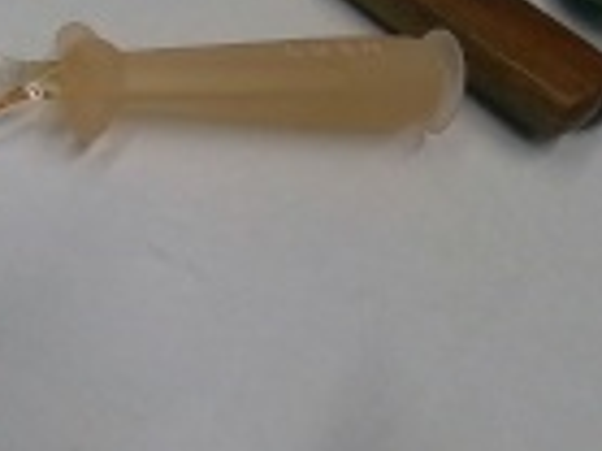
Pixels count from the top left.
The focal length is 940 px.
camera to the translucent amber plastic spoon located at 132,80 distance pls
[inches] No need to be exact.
Approximately 7 in.
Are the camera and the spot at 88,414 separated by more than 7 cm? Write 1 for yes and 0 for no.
1
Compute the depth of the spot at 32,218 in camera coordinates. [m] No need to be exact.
Approximately 0.16 m.
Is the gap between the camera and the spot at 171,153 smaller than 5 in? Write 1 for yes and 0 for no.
0
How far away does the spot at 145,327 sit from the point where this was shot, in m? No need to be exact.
Approximately 0.15 m.
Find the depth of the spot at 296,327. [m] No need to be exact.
Approximately 0.16 m.
